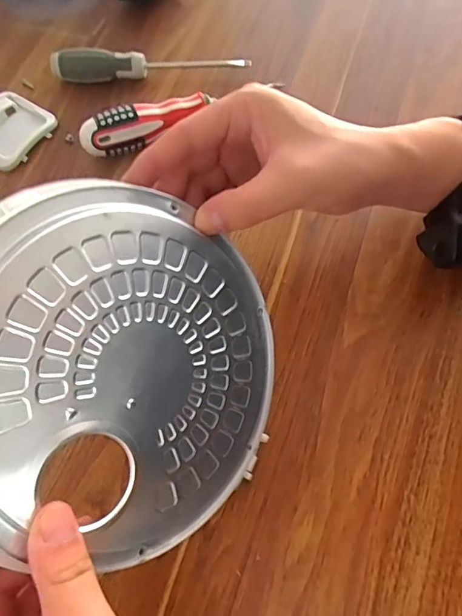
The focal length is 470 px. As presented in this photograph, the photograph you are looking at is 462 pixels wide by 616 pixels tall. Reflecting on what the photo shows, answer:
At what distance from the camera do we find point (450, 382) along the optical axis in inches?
12.92

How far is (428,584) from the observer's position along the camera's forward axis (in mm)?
283

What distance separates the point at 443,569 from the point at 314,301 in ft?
0.626

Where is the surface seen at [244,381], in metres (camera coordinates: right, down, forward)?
(0.008, 0.044, 0.277)

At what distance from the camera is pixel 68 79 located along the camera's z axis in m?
0.466

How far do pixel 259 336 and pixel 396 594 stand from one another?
17.5 centimetres

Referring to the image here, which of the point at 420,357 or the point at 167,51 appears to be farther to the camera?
the point at 167,51

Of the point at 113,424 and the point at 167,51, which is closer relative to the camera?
the point at 113,424

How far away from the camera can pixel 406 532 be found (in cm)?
29.5

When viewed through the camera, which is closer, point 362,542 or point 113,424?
point 113,424

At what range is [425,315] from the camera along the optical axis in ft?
1.147

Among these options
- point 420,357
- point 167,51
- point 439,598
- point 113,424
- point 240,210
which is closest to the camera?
point 113,424

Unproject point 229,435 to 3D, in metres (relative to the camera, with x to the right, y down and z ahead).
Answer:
(-0.001, 0.073, 0.269)

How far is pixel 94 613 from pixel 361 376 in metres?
0.222

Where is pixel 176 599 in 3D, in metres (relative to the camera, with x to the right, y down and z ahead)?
(-0.033, 0.178, 0.287)

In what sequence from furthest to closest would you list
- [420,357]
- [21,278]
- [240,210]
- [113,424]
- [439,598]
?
[420,357] → [439,598] → [240,210] → [113,424] → [21,278]

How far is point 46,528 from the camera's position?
0.194m

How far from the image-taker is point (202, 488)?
257mm

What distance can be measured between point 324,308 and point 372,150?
125mm

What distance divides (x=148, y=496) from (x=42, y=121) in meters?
0.362

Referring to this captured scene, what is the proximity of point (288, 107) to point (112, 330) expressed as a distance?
156mm

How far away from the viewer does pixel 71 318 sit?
21.2 centimetres

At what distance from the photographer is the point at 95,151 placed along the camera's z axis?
0.406m
